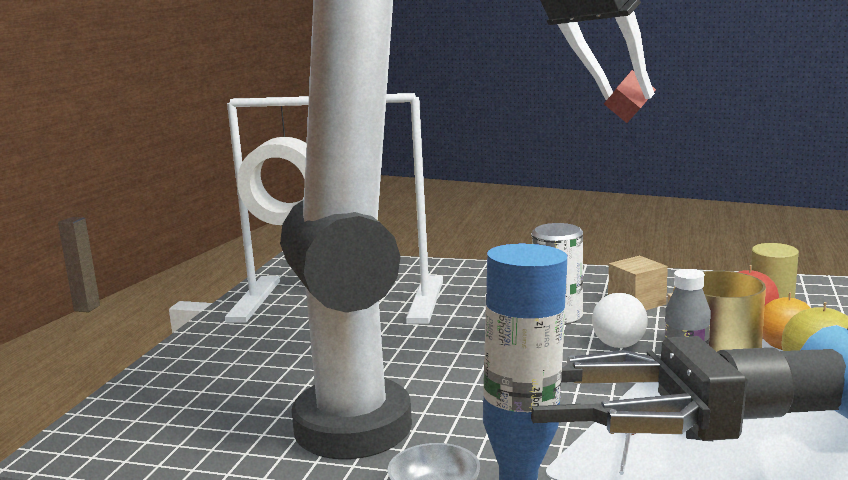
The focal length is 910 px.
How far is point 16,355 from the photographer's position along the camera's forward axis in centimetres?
296.8

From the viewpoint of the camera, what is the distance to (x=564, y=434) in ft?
3.013

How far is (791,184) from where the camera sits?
4.099 meters

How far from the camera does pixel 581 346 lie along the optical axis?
43.95 inches

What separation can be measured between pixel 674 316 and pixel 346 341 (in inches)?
13.60

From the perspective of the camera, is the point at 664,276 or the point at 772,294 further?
the point at 664,276

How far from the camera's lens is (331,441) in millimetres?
886

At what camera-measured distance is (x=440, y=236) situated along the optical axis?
396.5 cm

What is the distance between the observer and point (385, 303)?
1287 mm

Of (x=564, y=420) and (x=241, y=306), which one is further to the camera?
(x=241, y=306)

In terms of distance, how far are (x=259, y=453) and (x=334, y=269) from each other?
0.719 ft

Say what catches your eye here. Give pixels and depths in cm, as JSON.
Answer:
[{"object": "ball", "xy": [619, 320], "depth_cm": 107.1}]

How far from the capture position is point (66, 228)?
321.4 cm

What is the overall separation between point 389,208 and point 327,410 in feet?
11.640

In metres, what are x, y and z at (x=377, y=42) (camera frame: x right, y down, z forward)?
(-0.042, -0.178, 0.814)

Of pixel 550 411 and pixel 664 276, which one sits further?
pixel 664 276

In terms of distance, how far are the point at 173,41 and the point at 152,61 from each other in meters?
0.145

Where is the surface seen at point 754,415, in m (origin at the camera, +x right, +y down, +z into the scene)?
(0.262, 0.139, 0.719)
